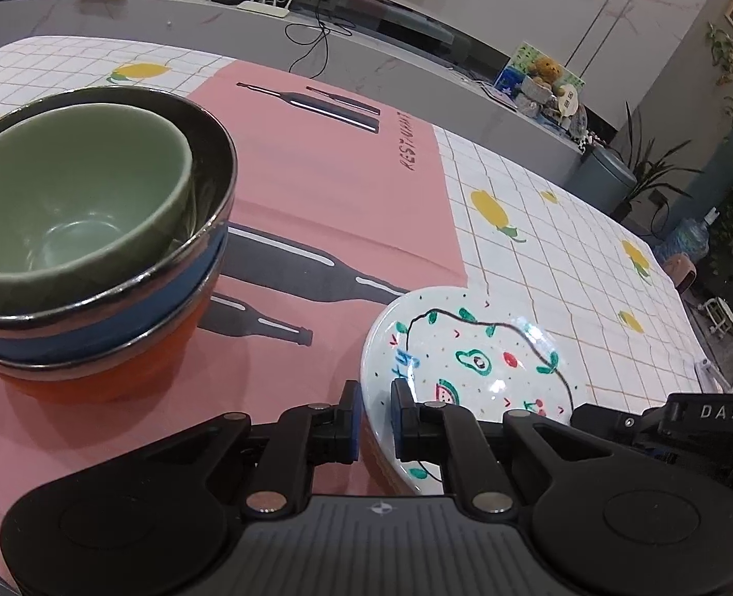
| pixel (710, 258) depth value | 68.9 inches |
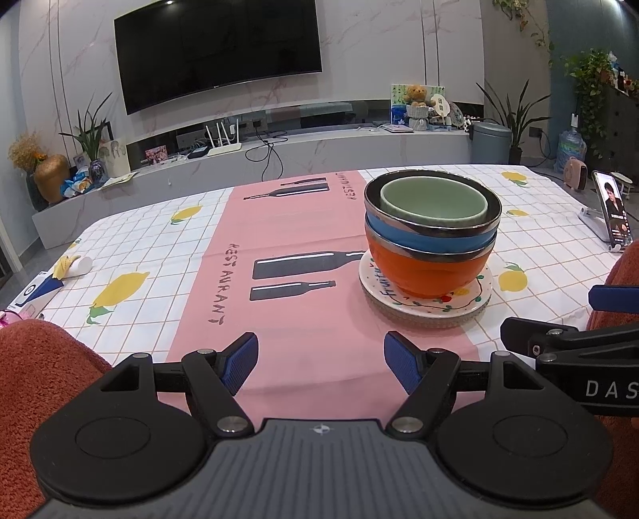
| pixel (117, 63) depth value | 45.4 inches |
